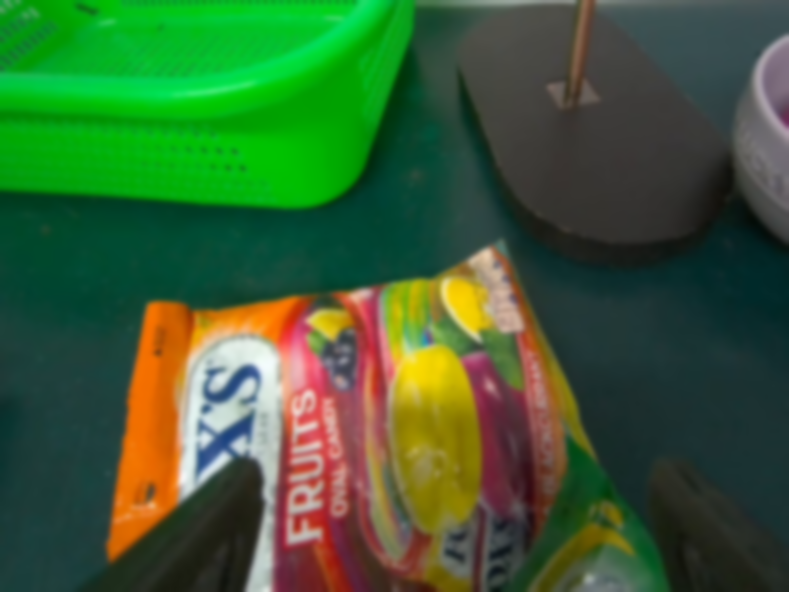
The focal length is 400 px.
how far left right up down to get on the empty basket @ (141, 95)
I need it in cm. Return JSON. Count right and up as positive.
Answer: {"right_cm": -12.7, "up_cm": 6.9}
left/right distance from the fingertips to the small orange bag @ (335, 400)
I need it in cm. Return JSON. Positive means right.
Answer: {"right_cm": -4.3}
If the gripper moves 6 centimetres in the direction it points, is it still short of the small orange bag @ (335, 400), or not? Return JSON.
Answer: {"answer": false}
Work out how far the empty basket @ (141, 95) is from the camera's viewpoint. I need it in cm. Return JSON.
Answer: {"answer_cm": 16.4}
